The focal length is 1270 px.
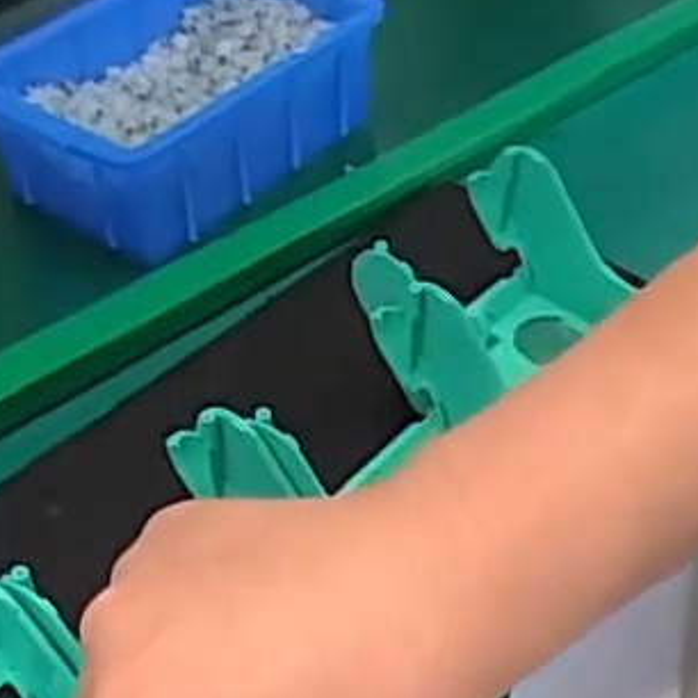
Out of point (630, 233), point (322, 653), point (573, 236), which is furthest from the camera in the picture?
point (630, 233)

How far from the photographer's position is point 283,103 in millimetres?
487

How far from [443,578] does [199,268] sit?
248mm

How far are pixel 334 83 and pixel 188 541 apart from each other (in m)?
0.278

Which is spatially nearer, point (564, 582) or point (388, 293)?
point (564, 582)

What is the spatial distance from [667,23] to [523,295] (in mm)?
215

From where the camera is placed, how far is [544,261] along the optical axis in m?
0.455

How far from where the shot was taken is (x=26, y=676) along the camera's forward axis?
328mm

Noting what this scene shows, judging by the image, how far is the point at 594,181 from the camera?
56.4 cm

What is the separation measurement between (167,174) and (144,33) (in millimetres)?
113

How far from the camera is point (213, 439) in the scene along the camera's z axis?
34.8cm

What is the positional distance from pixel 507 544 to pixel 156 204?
0.250m

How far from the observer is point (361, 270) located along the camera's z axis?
409mm

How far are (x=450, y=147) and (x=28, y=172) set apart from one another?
170 millimetres

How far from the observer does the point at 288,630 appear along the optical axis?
24.7 centimetres

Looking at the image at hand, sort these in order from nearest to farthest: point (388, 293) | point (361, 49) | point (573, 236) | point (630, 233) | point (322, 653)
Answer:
1. point (322, 653)
2. point (388, 293)
3. point (573, 236)
4. point (361, 49)
5. point (630, 233)

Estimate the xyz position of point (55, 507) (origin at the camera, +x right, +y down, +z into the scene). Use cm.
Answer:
(-9.7, 5.2, 41.8)

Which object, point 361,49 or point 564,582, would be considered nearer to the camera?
point 564,582

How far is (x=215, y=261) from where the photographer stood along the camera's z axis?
0.476m

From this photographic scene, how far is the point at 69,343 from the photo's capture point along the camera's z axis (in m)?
0.454

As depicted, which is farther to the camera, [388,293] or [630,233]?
[630,233]

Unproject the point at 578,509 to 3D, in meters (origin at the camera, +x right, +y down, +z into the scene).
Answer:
(0.046, 0.032, 0.250)

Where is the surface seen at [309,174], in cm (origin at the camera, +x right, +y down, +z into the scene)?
(-1.6, -6.9, 51.0)
